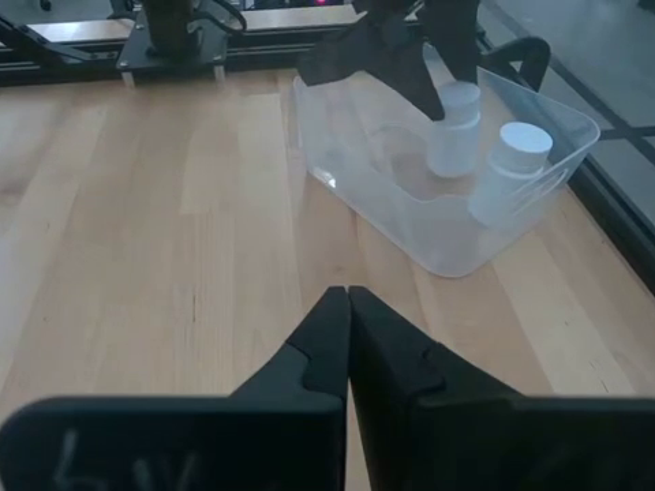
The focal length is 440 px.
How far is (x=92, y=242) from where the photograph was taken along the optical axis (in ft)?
1.124

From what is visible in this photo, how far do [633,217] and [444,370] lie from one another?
0.354 m

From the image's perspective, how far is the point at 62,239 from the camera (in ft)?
1.130

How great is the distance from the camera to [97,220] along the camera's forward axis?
36.0cm

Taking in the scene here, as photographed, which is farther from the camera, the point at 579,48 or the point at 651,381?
the point at 579,48

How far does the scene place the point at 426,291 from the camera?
31.6 centimetres

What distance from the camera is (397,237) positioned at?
33.7 centimetres

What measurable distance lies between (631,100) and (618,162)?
0.583 meters

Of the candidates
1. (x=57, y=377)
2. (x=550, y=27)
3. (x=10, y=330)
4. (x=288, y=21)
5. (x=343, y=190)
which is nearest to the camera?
(x=57, y=377)

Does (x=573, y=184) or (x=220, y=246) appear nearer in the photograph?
(x=220, y=246)

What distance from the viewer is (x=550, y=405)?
37 millimetres

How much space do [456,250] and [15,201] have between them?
1.214ft

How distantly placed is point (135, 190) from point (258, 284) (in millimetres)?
159

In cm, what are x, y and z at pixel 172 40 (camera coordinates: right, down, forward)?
(-18.3, -24.1, 51.4)

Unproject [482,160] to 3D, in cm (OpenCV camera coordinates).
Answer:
(13.6, -7.5, 40.2)

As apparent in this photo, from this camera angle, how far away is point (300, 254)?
0.339m

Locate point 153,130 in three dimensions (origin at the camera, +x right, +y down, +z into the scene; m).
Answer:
(-0.182, -0.120, 0.454)

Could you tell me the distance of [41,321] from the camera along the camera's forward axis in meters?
0.291

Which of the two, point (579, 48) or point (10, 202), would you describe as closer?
point (10, 202)

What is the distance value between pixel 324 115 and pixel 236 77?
223 millimetres

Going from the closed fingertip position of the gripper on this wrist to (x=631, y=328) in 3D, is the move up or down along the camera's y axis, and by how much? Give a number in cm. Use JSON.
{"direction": "down", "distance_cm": 3.4}

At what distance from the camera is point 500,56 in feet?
1.685

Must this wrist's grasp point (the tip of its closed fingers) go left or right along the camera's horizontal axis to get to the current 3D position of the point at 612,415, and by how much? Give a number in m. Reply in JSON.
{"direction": "right", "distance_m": 0.019}

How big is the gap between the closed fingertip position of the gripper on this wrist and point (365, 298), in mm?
11

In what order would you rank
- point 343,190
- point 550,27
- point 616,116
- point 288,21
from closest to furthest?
point 343,190, point 288,21, point 616,116, point 550,27

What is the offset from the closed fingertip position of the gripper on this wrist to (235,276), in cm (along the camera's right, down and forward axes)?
(-7.2, 0.3, 21.3)

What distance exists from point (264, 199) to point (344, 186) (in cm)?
7.0
